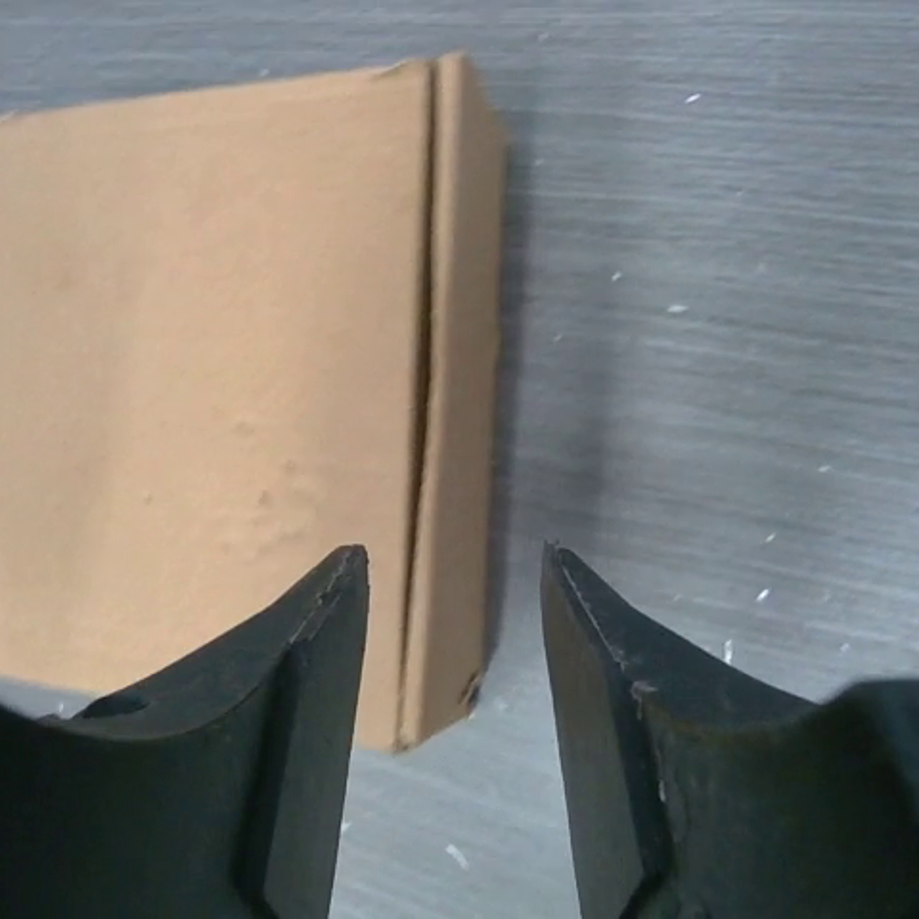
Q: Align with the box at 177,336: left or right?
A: Left
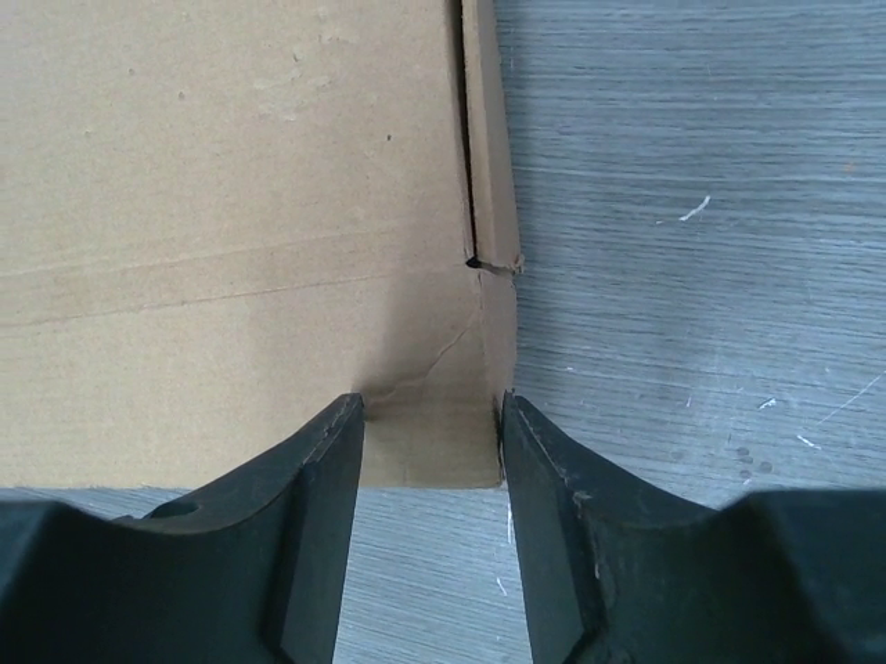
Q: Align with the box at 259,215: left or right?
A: Left
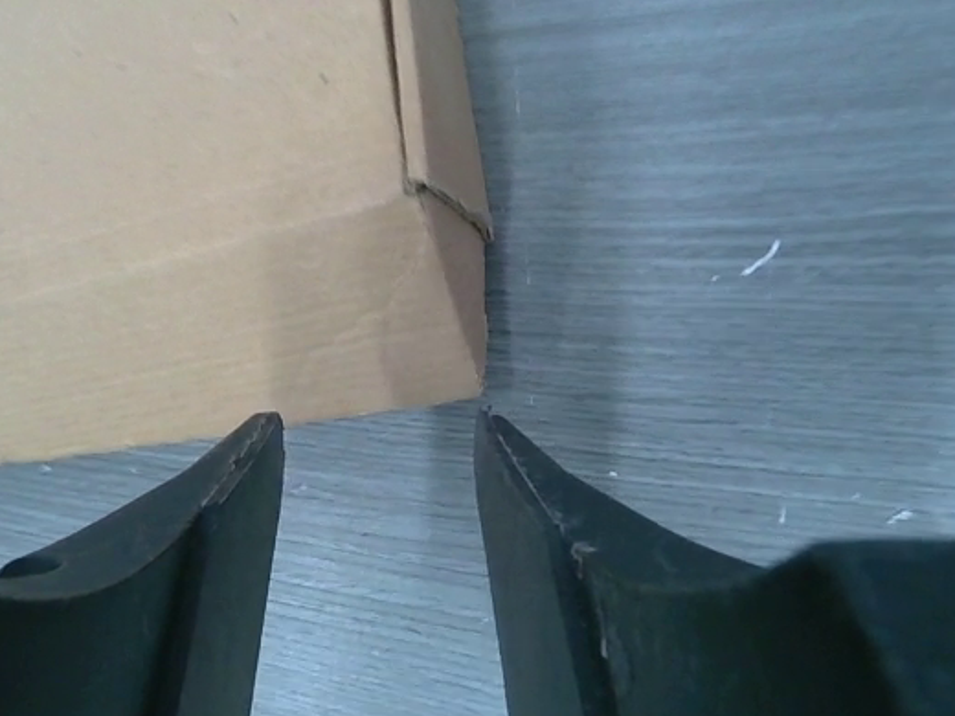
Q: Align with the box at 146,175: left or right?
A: Left
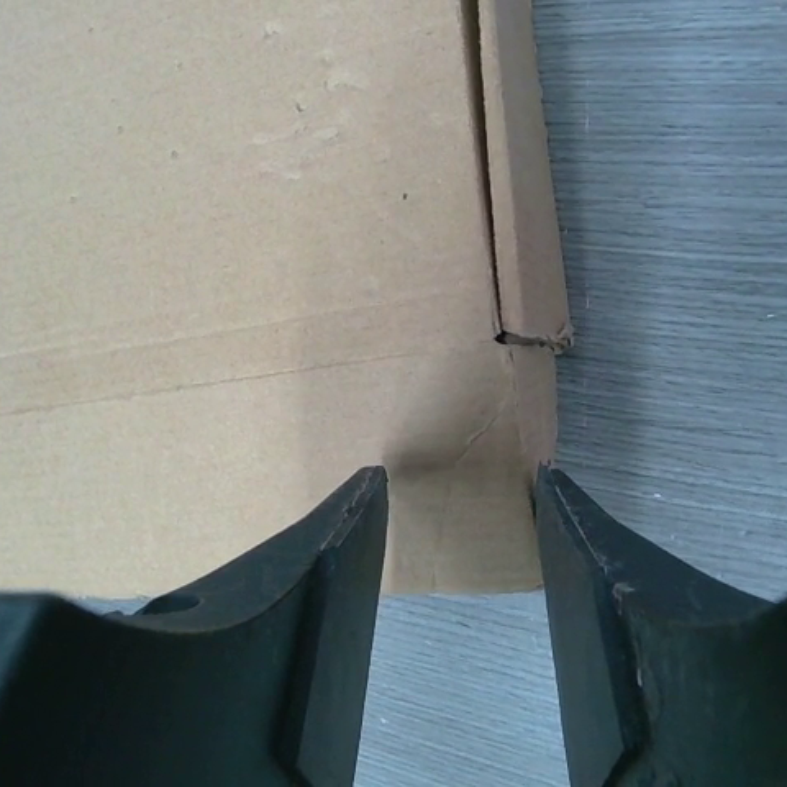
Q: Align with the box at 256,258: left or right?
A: Left
